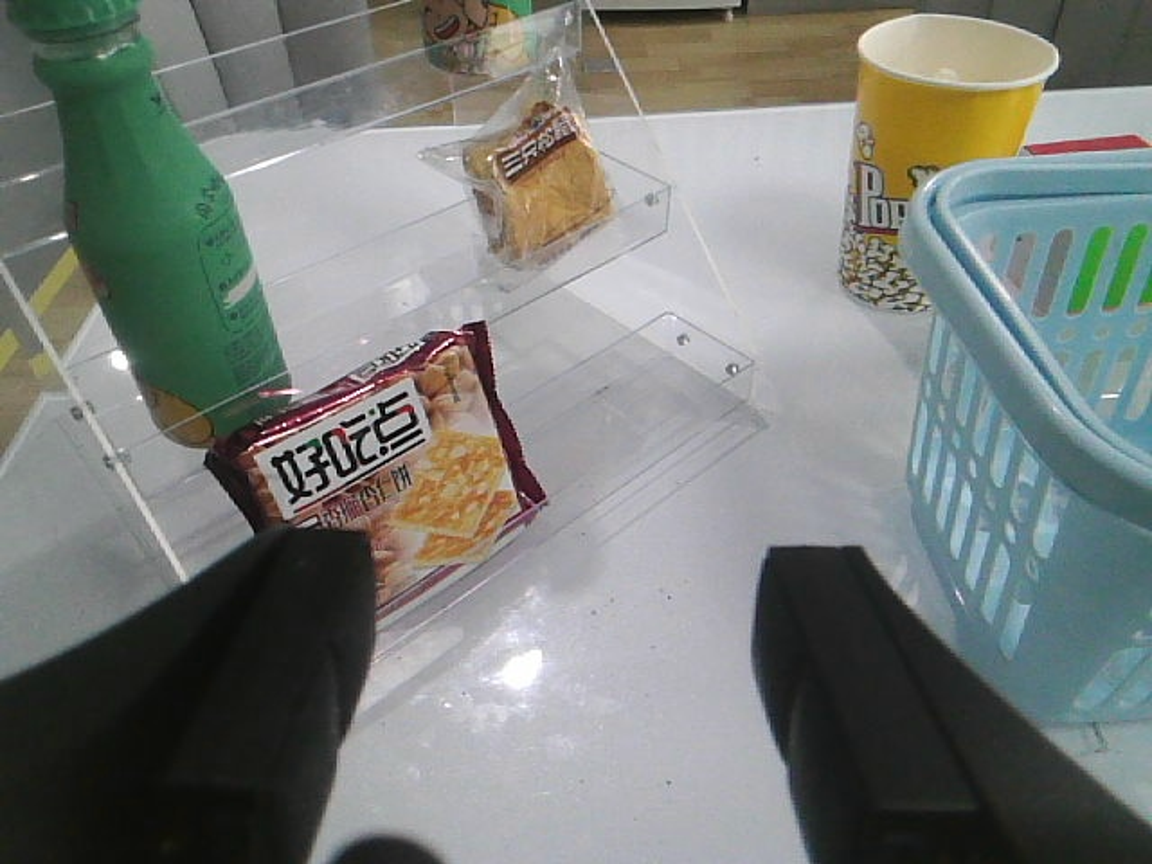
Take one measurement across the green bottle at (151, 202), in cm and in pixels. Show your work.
Physical span ≈ 6.2 cm
Opposite edges: (70, 239), (218, 173)
Span in pixels = √((218 − 70)² + (239 − 173)²) = 162 px
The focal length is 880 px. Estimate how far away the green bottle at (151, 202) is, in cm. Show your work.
Distance = focal length × physical span ÷ span in pixels = 880 × 6.2 ÷ 162 = 33.7 cm
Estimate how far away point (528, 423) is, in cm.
57.3
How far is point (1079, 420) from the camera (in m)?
0.29
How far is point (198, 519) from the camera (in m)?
0.52
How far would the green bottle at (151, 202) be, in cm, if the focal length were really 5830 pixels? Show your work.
Distance = focal length × physical span ÷ span in pixels = 5830 × 6.2 ÷ 162 = 223.1 cm
